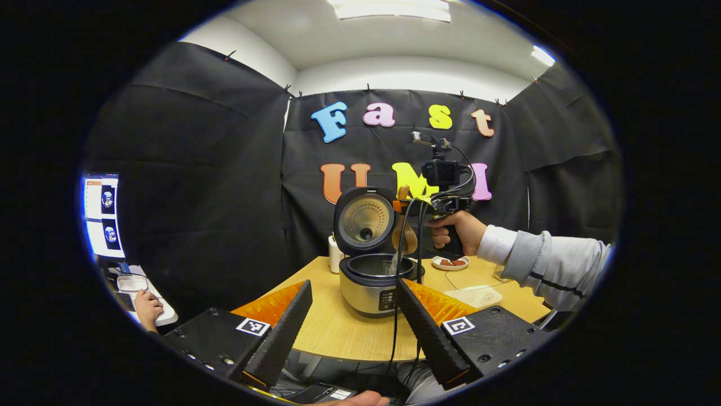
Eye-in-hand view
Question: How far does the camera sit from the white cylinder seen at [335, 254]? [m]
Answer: 0.763m

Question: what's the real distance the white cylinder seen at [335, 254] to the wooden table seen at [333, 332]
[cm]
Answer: 44.7cm

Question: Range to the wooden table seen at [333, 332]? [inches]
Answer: 13.1in

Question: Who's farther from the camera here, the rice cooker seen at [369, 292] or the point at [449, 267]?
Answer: the point at [449, 267]

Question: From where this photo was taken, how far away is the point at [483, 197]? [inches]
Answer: 40.6in

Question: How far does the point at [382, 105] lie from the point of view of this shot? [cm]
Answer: 111.5cm

